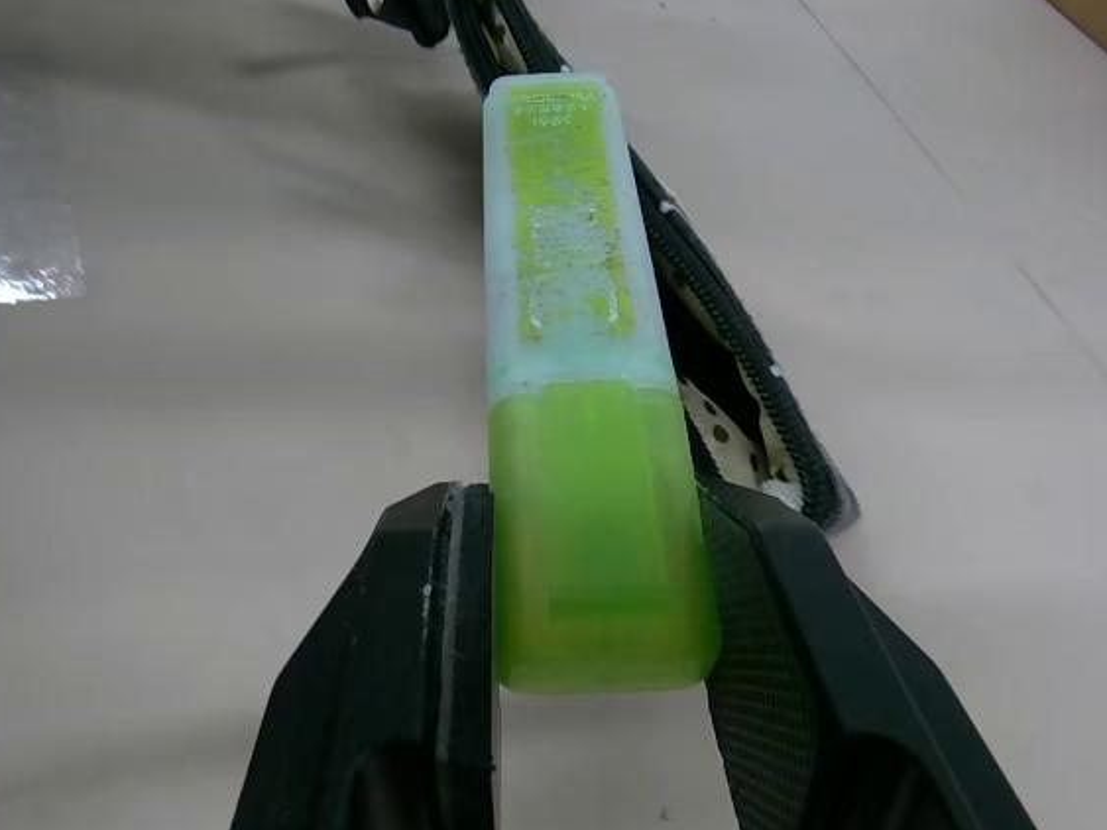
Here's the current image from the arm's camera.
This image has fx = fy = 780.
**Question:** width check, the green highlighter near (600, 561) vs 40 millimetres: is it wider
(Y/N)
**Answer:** N

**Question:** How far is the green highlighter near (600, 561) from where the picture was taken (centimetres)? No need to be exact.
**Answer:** Roughly 8 centimetres from the viewpoint.

